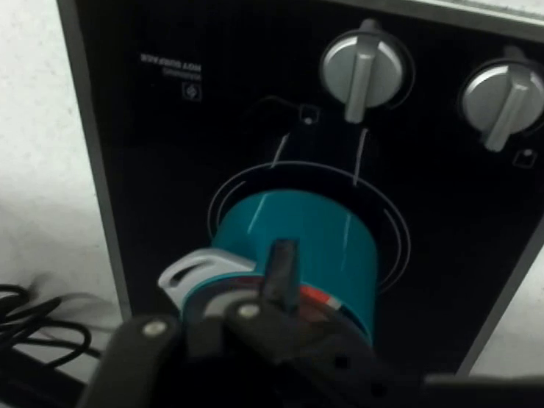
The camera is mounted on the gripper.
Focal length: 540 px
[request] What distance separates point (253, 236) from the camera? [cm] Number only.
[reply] 30.8
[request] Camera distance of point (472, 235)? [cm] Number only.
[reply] 33.7
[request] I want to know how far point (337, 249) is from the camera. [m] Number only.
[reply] 0.307
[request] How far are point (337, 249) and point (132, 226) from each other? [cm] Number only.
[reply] 16.8
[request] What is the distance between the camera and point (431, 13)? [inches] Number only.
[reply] 9.7
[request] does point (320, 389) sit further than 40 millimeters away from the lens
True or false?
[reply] true
